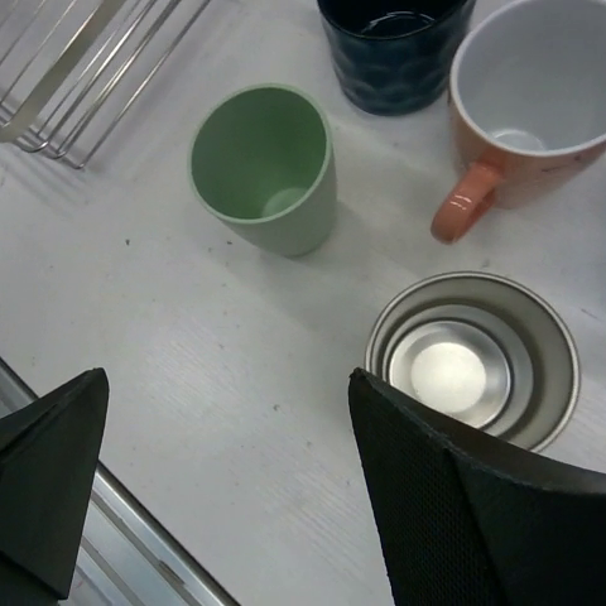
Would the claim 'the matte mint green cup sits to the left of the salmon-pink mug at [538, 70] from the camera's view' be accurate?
yes
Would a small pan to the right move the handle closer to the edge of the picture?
no
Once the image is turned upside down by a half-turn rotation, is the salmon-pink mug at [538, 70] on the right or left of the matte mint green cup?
left
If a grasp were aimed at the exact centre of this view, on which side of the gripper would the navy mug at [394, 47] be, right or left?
right
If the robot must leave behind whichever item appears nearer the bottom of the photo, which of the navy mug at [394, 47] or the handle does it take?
the navy mug
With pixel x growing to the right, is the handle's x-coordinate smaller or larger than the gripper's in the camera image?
larger
